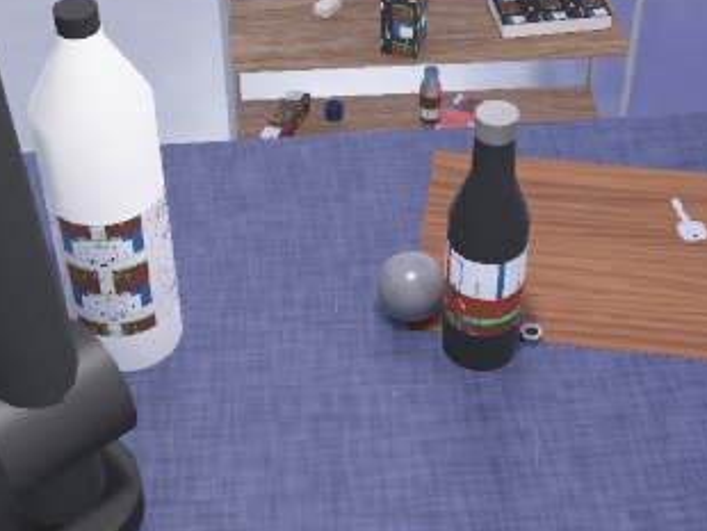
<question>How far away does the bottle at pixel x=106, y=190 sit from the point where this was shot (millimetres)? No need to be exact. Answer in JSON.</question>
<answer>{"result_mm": 937}</answer>
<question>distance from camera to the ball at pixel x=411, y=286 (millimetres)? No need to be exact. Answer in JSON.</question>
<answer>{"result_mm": 1063}</answer>
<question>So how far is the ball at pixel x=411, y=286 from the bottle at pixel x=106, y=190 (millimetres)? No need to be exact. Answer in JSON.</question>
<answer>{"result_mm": 262}</answer>
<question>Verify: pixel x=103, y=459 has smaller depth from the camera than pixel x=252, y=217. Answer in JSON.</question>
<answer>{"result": true}</answer>
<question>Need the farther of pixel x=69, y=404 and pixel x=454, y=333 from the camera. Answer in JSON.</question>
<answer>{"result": "pixel x=454, y=333"}</answer>
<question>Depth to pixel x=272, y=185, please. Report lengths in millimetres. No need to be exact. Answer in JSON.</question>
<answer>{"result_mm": 1230}</answer>
